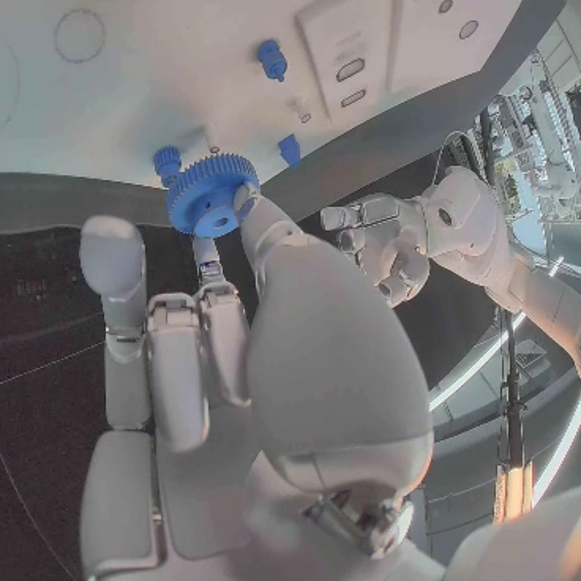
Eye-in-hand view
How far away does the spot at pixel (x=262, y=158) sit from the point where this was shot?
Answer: 219 mm
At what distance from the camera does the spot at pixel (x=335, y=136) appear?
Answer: 236 mm
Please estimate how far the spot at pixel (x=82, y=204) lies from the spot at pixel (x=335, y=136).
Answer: 282 mm
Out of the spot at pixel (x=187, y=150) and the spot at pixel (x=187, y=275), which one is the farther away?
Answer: the spot at pixel (x=187, y=275)
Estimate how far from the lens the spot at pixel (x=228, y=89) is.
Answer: 111 mm
